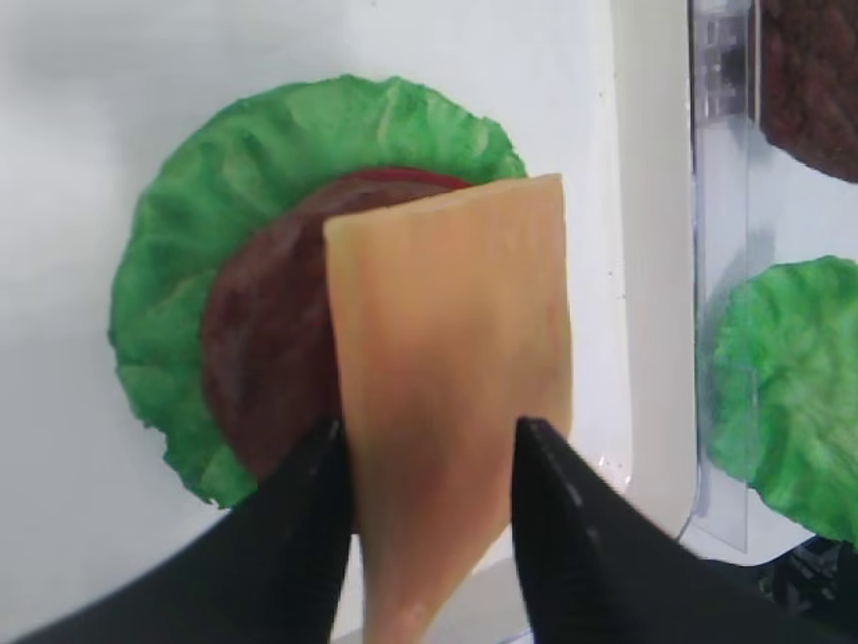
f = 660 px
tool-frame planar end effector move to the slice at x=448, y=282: 0 in to the right, then 1 in up
